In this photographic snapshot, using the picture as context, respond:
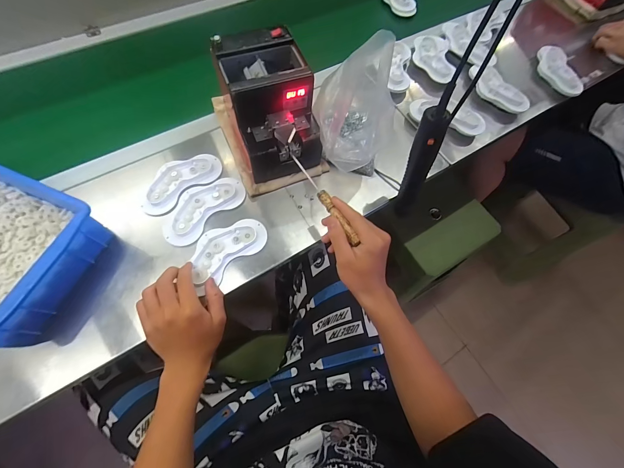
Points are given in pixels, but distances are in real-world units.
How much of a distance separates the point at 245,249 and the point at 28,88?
558 mm

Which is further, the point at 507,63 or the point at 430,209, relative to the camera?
the point at 507,63

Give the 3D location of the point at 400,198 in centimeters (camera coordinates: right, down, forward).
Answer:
(15.6, -6.3, 50.2)

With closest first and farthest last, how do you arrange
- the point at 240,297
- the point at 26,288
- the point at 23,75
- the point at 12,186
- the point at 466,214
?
the point at 26,288 → the point at 12,186 → the point at 23,75 → the point at 466,214 → the point at 240,297

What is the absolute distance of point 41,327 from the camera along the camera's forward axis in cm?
38.7

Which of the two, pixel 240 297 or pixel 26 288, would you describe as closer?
pixel 26 288

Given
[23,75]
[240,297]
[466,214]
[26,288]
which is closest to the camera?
[26,288]

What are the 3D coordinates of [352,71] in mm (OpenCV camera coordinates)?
(57, -225, 392)

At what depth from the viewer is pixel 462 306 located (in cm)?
115.4

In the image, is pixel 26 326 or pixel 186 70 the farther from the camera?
pixel 186 70

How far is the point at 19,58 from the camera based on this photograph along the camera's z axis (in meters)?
0.588

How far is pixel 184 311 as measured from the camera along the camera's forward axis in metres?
0.373

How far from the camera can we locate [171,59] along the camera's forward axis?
637 millimetres

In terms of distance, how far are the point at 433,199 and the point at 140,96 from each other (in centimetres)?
80.2

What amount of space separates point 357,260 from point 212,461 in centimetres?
38.3

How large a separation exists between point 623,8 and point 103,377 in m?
1.523

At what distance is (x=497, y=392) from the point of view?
3.843 ft

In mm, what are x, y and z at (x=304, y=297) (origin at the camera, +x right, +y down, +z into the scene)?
(-14, 120, 538)

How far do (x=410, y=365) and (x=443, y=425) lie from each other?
0.085 metres

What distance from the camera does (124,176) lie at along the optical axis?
29.12 inches

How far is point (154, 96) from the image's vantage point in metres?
0.654

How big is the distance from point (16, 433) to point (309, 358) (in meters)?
1.225

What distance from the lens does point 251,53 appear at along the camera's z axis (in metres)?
0.439
